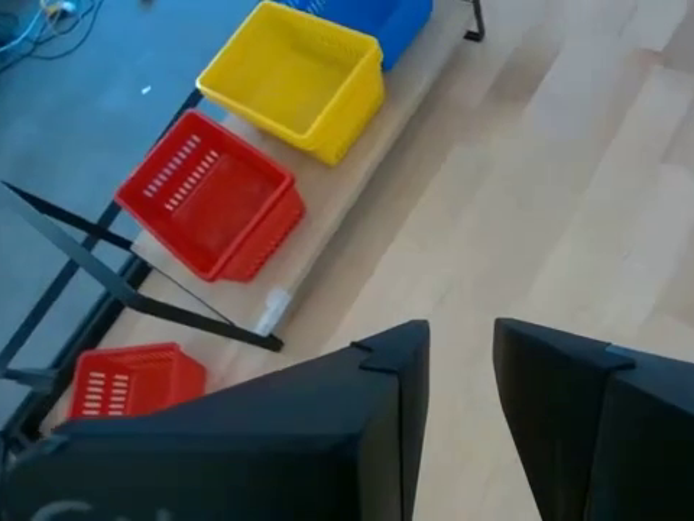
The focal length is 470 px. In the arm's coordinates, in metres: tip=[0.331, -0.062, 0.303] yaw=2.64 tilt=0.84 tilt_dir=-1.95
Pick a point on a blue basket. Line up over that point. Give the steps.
Blue basket: at (398, 23)
Where the gripper would land: (481, 462)
Gap right in the picture ~ -0.051 m
Gap up in the picture ~ 0.392 m
Picture right, in the arm's axes = (cos(yaw), sin(yaw)) = (cos(2.64), sin(2.64)) = (-0.877, 0.481)
Picture up, in the arm's axes = (-sin(yaw), cos(yaw)) = (-0.481, -0.877)
Move = gap right * picture right + gap up * picture up = -0.051 * (-0.877, 0.481) + 0.392 * (-0.481, -0.877) = (-0.144, -0.368) m
Target = tip + move = (0.331, -0.062) + (-0.144, -0.368) = (0.187, -0.430) m
Length of the move = sqrt((-0.144)**2 + (-0.368)**2) = 0.395 m
Lined up already (within 0.02 m)? 0.395 >= 0.02, so no
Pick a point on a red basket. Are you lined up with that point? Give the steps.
Red basket: at (208, 194)
Where the gripper would land: (481, 462)
Gap right in the picture ~ -0.259 m
Gap up in the picture ~ 0.255 m
Picture right, in the arm's axes = (cos(yaw), sin(yaw)) = (cos(2.64), sin(2.64)) = (-0.877, 0.481)
Picture up, in the arm's axes = (-sin(yaw), cos(yaw)) = (-0.481, -0.877)
Move = gap right * picture right + gap up * picture up = -0.259 * (-0.877, 0.481) + 0.255 * (-0.481, -0.877) = (0.104, -0.348) m
Target = tip + move = (0.331, -0.062) + (0.104, -0.348) = (0.435, -0.410) m
Length of the move = sqrt(0.104**2 + (-0.348)**2) = 0.363 m
Lined up (within 0.02 m)? 0.363 >= 0.02, so no
